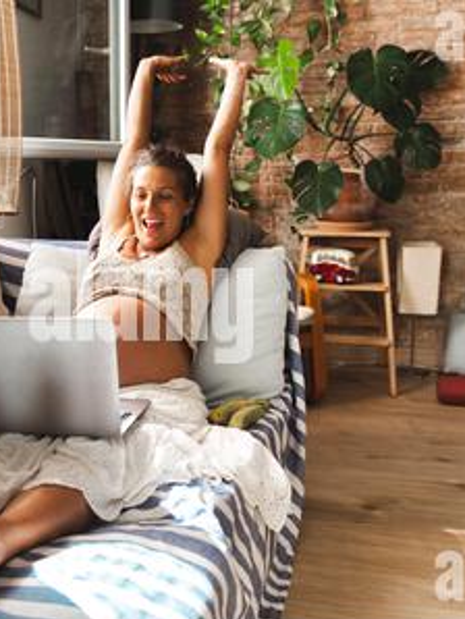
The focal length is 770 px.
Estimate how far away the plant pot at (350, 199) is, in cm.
350.4
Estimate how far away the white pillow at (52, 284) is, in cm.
198.8
